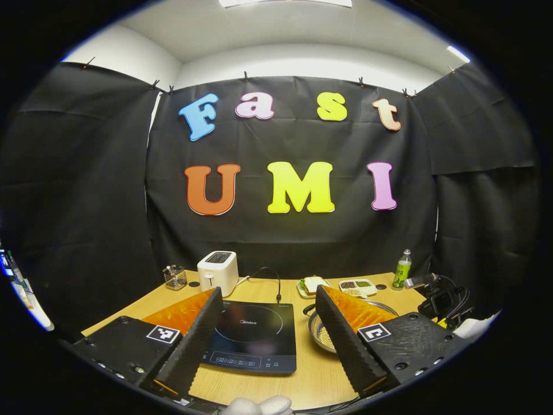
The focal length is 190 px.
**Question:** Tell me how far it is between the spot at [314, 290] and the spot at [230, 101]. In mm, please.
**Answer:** 1169

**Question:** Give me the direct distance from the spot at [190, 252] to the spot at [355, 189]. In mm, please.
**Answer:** 928

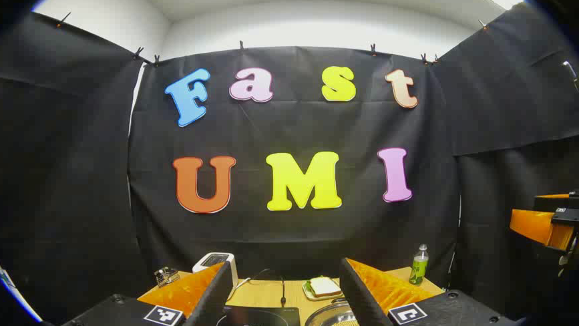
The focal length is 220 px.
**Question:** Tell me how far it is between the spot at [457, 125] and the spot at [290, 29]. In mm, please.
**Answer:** 1256

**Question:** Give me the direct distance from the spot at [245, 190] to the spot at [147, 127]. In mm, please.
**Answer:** 619

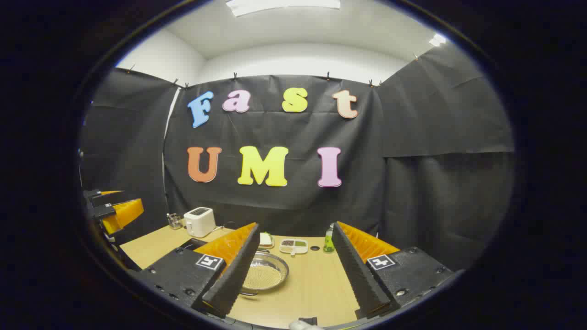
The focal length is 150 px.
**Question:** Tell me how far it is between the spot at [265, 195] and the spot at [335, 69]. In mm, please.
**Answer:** 1467

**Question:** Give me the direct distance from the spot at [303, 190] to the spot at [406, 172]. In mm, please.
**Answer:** 711

